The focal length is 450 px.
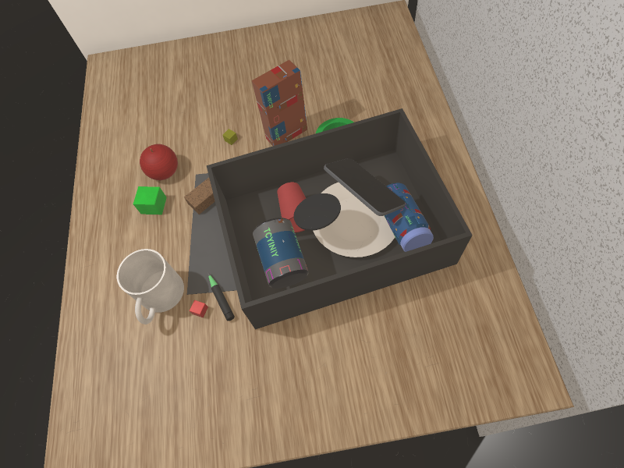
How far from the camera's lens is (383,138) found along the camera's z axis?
935 millimetres

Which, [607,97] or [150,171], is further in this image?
[150,171]

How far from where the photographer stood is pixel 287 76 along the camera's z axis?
0.87 metres

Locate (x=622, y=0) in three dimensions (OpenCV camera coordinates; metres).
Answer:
(0.372, -0.281, 0.536)

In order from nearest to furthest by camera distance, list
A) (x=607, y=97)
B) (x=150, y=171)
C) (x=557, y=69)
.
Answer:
(x=607, y=97) < (x=557, y=69) < (x=150, y=171)

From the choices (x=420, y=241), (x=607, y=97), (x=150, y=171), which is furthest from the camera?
(x=150, y=171)

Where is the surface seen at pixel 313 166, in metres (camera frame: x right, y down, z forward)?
(0.002, -0.143, 0.945)

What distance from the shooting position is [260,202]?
3.097 feet

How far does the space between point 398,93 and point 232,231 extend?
0.52 m

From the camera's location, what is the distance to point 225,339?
816 mm

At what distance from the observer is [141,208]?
933mm

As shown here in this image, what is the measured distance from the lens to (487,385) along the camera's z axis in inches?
29.43

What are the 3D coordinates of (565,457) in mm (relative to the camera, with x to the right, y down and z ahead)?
(774, 681, 1359)

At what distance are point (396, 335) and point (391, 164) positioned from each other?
0.37 m

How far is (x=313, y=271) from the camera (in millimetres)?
862

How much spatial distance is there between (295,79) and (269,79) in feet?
0.17

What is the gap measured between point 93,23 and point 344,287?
94.6 cm

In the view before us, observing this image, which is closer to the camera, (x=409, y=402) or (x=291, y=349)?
(x=409, y=402)

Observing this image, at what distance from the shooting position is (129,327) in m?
0.84

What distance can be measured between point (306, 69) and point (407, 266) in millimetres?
609

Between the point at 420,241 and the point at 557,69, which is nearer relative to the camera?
the point at 557,69

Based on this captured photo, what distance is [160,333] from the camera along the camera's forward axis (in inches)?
32.70

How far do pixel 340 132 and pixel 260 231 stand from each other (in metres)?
0.26
